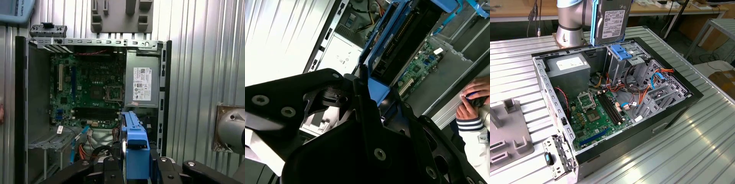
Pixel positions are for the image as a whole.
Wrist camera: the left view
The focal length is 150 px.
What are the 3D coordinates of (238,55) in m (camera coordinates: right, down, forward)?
(0.392, -0.128, 0.505)

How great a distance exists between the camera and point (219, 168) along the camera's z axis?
20.57 inches

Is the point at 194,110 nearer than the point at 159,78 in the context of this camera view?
No

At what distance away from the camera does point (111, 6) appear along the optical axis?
1.629 ft

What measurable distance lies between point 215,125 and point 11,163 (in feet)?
2.405

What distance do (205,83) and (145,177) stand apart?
0.472m

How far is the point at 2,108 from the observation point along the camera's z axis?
52.5 centimetres

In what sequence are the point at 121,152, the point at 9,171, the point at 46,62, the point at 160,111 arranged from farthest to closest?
the point at 9,171 → the point at 46,62 → the point at 160,111 → the point at 121,152

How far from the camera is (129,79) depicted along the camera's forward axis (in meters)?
0.358

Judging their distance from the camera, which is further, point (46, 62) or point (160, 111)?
point (46, 62)

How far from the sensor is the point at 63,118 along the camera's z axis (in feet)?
1.670

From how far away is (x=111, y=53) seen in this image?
0.366 m

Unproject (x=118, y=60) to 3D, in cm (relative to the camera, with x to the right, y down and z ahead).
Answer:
(-1.3, -10.9, 49.5)

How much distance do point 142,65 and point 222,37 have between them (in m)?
0.344

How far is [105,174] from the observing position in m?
0.092

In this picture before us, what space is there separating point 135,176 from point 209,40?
1.733 ft

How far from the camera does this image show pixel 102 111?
1.654 feet
